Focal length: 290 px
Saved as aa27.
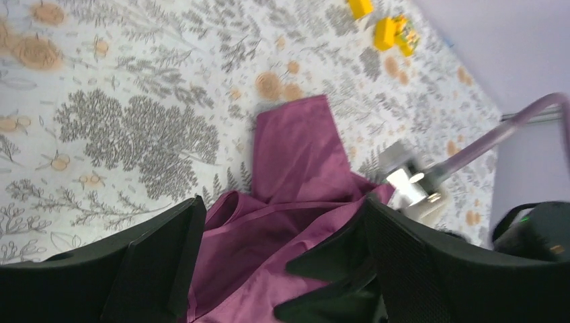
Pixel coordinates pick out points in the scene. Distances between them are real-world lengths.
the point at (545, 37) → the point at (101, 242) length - 33.1 in.
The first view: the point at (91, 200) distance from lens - 10.6 in.
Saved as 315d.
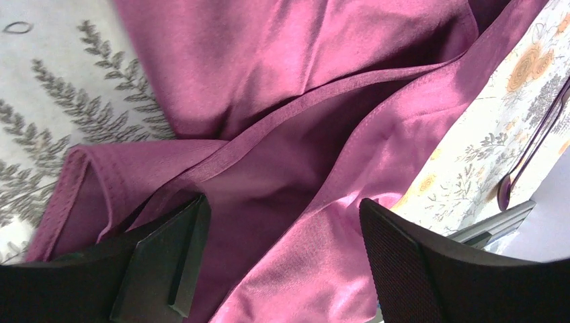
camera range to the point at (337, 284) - 7.0 in.
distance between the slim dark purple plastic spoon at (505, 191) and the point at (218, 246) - 17.7 in.
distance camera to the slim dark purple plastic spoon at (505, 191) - 16.7 in.
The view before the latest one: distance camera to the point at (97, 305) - 2.6 in.
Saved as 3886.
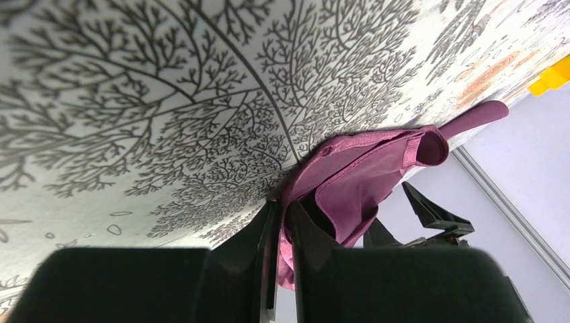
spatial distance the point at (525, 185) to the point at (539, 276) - 11.1 in.
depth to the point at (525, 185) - 29.6 in.
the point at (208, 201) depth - 3.9 in.
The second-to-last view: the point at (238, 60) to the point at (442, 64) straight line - 4.7 in.
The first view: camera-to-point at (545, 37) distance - 23.6 in.
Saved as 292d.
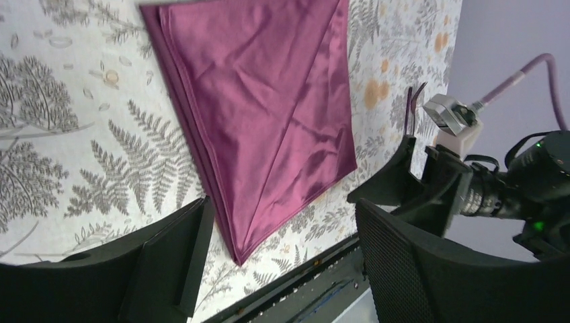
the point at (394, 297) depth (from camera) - 3.7 in.
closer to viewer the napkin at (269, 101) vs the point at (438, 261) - The point at (438, 261).
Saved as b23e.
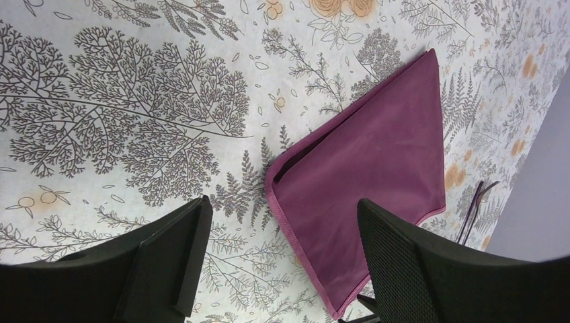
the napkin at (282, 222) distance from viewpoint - 9.7 in.
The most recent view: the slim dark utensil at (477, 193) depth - 21.8 in.
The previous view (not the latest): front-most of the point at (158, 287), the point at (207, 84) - The point at (158, 287).
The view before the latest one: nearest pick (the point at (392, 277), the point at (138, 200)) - The point at (392, 277).
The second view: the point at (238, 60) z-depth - 4.9 in.
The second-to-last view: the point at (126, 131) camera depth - 8.2 in.
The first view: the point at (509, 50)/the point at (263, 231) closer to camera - The point at (263, 231).
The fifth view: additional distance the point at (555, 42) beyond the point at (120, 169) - 15.3 in.
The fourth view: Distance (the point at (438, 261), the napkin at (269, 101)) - 9.9 in.
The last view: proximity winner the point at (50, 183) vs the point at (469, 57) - The point at (50, 183).
